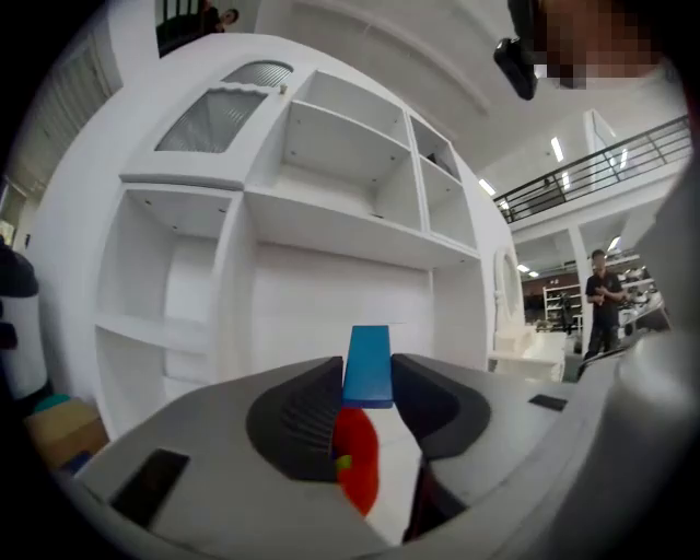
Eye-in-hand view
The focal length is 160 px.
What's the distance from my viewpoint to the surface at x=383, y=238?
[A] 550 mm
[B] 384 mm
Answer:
B
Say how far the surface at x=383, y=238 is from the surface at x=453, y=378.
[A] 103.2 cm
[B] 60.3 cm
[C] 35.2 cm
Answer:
C
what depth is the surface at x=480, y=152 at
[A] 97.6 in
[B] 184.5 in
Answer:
A
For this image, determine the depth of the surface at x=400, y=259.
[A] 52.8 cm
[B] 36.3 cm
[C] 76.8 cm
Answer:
A
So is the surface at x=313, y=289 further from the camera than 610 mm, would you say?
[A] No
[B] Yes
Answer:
A
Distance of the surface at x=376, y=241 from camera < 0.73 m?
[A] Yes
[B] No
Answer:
A
